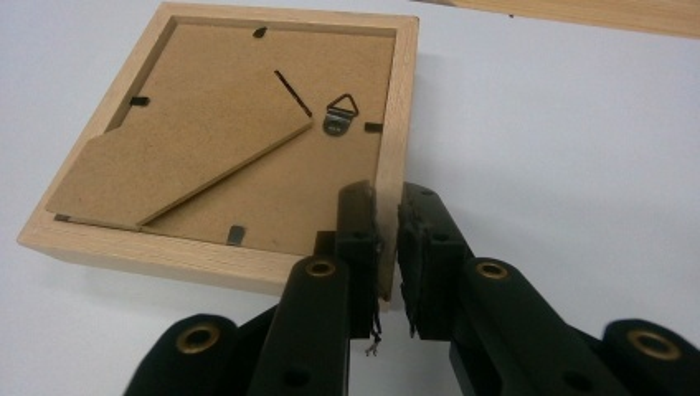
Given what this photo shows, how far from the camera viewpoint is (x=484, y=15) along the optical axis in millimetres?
191

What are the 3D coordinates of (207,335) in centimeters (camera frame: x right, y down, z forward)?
(-2.4, 2.3, 6.1)

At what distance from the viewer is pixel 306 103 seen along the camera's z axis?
0.130 meters

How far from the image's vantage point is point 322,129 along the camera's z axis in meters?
0.122

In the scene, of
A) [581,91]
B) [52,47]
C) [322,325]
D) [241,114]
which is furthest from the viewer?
[52,47]

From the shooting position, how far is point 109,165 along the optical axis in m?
0.108

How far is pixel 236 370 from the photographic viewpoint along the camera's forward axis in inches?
2.36

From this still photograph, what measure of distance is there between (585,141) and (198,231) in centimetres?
15.6

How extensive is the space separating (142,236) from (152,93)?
69mm

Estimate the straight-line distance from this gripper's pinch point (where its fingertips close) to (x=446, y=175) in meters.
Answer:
0.051

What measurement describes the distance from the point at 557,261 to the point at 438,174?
0.178ft

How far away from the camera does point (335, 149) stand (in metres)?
0.117

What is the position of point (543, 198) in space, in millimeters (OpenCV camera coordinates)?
(77, 0, 141)

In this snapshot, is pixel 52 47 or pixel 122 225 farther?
pixel 52 47

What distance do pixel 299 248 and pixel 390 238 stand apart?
0.025m

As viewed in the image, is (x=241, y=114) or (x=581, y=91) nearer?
(x=241, y=114)

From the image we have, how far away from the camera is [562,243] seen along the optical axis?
0.435 feet

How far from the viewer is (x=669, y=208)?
13.6cm

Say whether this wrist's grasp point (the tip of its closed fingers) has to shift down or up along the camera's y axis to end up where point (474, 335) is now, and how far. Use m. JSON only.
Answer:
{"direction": "down", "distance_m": 0.019}

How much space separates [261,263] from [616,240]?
12.8 cm

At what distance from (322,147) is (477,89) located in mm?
92

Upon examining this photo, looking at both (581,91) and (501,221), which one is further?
(581,91)

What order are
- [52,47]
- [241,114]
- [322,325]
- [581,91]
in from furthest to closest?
[52,47] → [581,91] → [241,114] → [322,325]

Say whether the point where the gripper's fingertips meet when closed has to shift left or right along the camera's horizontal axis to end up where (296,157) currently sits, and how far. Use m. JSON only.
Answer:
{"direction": "left", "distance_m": 0.026}

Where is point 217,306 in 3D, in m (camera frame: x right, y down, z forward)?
(-0.048, 0.039, 0.129)

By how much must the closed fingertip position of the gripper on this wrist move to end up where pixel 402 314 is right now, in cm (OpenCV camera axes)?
(0.9, 3.2, 1.1)

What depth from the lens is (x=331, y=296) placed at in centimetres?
6.5
